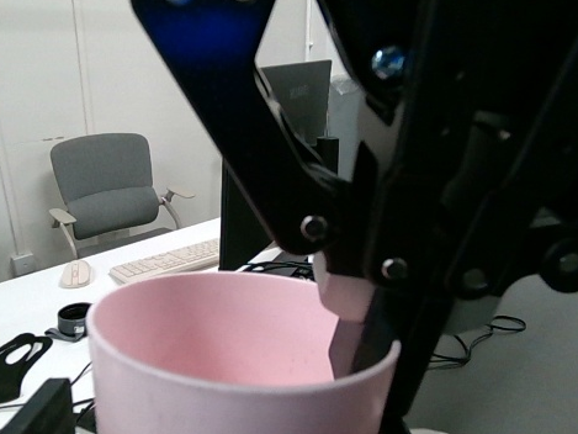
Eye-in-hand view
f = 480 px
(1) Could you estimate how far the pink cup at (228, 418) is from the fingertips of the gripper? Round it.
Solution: 3 inches from the fingertips.
